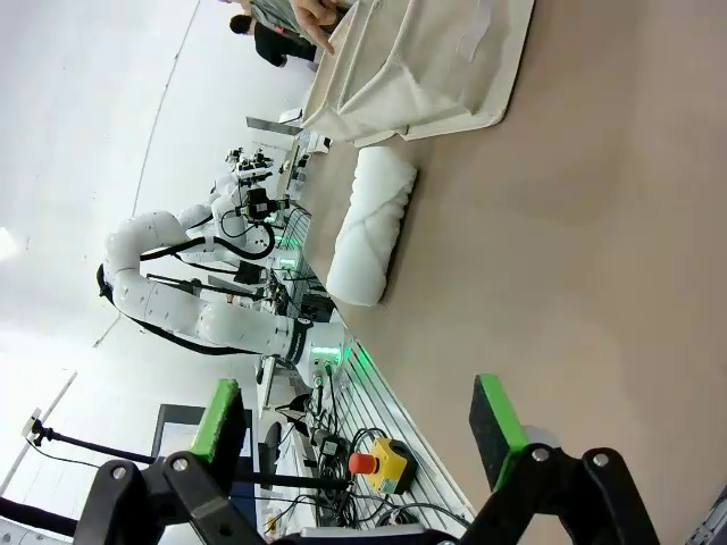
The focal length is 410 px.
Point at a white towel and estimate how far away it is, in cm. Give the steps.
Pixel: (384, 178)
Edges: (350, 304), (391, 150)
Size in the image = √((391 - 350)² + (304 - 150)²) = 159 px
True size ≈ 20.9 cm
Depth = focal length · true size / size in the image = 410 · 20.9 / 159 = 53.9 cm
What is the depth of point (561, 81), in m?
0.30
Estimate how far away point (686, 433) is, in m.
0.16
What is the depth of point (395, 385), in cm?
48.3
